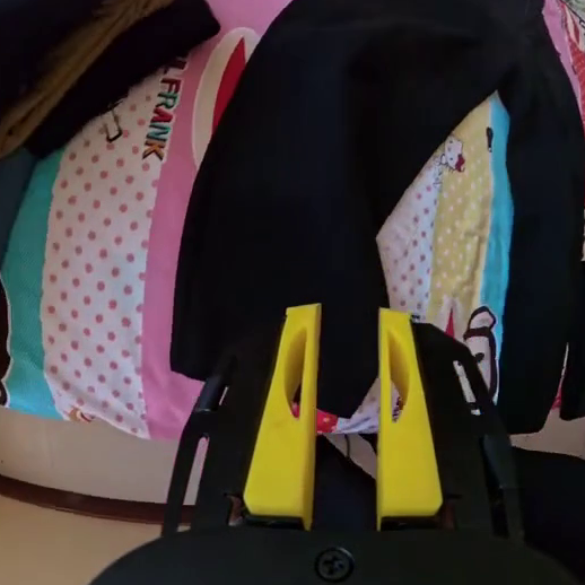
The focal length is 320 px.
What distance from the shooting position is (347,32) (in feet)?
1.018

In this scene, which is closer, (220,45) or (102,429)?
(220,45)

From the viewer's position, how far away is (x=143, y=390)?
0.305m

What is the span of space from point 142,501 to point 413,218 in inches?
47.27

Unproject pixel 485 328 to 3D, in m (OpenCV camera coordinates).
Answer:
(0.288, 0.051, 0.417)

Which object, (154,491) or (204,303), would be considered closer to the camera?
(204,303)

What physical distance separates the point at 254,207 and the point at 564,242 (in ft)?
1.660

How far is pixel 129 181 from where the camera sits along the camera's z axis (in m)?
0.291

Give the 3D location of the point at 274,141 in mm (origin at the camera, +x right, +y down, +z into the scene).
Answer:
(-22, -157, 315)

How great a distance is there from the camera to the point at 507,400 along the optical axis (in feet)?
1.389

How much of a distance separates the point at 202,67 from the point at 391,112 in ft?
0.748

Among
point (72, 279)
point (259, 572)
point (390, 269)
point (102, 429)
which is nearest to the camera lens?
point (259, 572)

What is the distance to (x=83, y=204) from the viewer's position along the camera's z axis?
10.95 inches

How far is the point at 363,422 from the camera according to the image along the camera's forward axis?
36.4 centimetres

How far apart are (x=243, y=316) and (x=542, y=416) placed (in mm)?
575

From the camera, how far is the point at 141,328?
0.299 m

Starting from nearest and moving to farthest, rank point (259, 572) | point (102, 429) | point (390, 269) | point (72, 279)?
point (259, 572)
point (72, 279)
point (390, 269)
point (102, 429)

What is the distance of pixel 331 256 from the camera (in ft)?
1.085

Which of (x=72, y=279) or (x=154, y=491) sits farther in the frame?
(x=154, y=491)

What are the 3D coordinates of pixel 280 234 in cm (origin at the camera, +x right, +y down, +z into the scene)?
(-1.3, -5.9, 32.3)

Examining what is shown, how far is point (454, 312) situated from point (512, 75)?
434 millimetres

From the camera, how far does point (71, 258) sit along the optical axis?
0.912 feet

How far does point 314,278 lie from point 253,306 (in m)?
0.069
